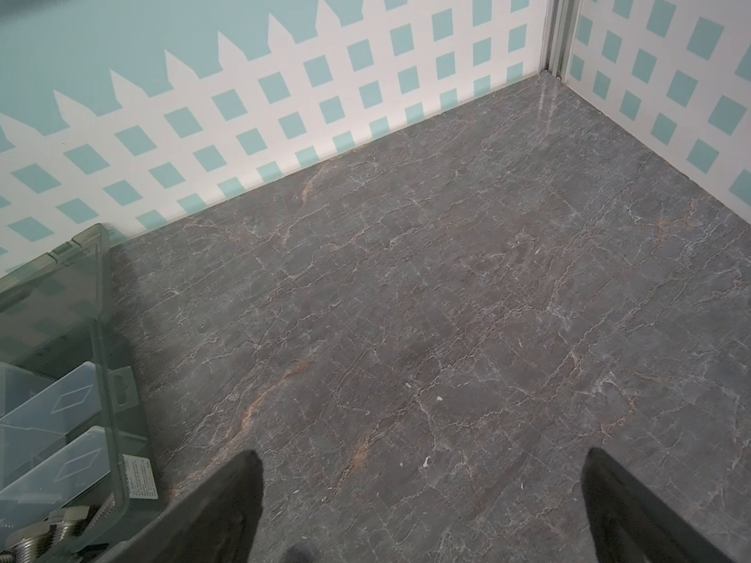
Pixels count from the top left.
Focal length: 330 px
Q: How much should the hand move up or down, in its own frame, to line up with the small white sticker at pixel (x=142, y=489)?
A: 0.159 m down.
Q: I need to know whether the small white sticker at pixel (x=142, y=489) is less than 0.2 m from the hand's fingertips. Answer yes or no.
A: No.
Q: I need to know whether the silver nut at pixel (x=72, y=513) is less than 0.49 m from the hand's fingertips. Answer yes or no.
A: Yes.
